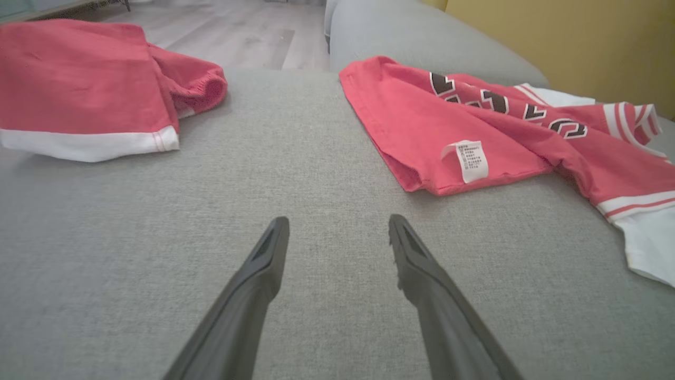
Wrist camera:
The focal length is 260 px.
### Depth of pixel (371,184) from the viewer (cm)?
21.9 centimeters.

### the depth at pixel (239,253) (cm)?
17.1 centimeters.

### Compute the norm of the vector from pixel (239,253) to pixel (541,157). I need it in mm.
279 millimeters.

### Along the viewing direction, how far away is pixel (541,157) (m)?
0.240 meters.

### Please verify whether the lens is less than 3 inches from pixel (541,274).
No.

